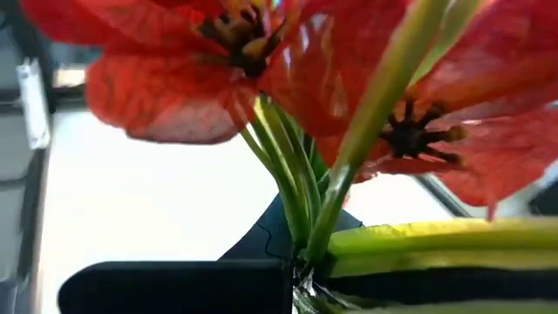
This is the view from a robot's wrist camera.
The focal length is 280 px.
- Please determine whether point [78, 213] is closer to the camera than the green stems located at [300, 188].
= No.
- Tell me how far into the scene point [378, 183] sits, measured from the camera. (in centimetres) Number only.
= 66.1
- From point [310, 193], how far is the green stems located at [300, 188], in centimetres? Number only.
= 0.4
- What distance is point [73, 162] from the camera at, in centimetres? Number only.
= 51.8
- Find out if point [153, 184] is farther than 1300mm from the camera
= No.
